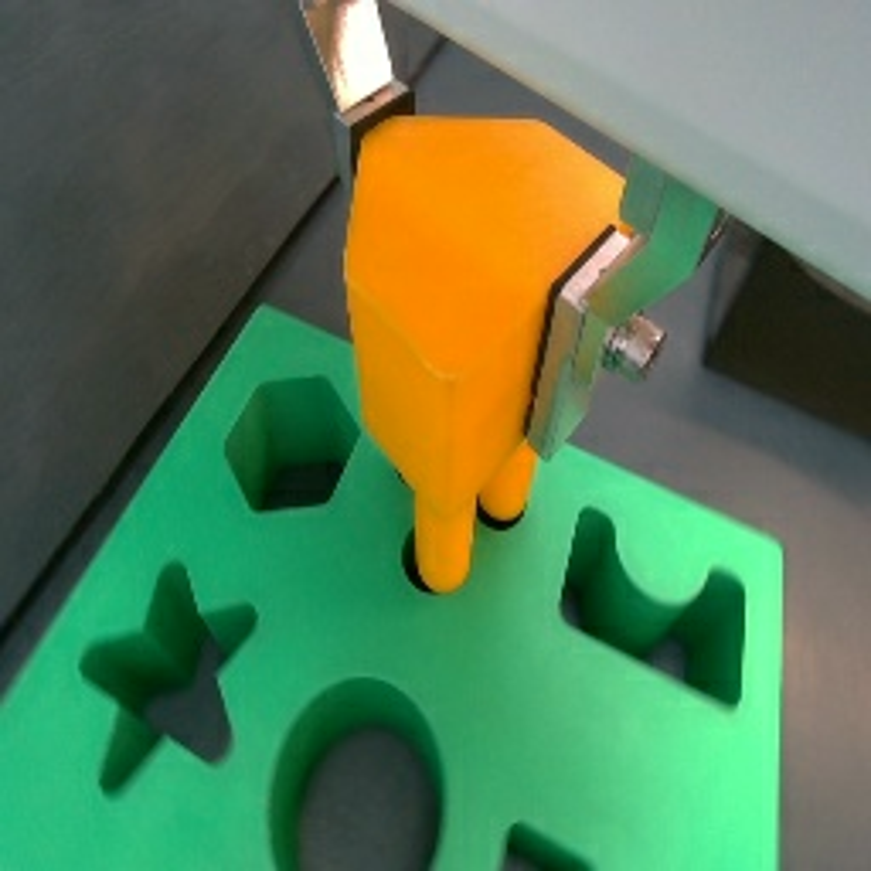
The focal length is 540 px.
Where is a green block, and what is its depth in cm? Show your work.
Location: (260, 552)
Opposite edges: (76, 590), (780, 590)
Size in pixels = 780 - 76 = 704 px
Physical size ~ 24.8 cm
Depth = focal length * physical size / size in pixels = 540 * 24.8 / 704 = 19.0 cm
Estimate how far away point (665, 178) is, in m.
0.085
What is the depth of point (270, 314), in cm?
24.3
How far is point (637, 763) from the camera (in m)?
0.163
